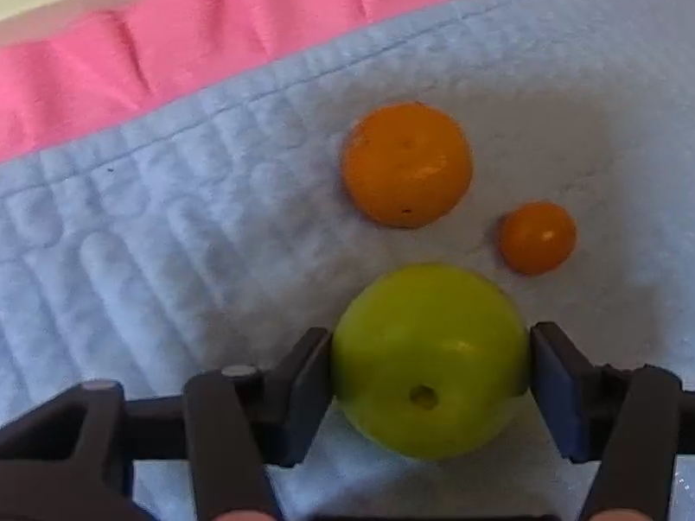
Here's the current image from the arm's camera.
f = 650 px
Operator: Were both items moved onto the same ray from the camera without changing their distances, which would be the occluder, the green apple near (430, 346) or the small orange near (407, 160)?
Robot: the green apple
Operator: Would a stick that only spans the distance from the camera to the small orange near (407, 160) be long enough to touch the green apple from the camera?
Robot: yes
